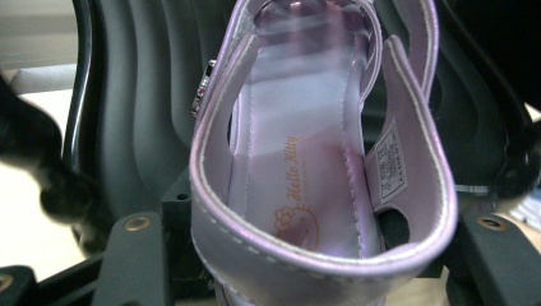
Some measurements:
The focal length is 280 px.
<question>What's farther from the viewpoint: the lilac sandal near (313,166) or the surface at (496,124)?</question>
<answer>The surface at (496,124)</answer>
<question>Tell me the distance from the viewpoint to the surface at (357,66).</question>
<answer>13.0cm</answer>
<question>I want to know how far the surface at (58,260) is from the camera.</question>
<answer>22.1cm</answer>
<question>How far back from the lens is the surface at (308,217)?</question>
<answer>8.7cm</answer>
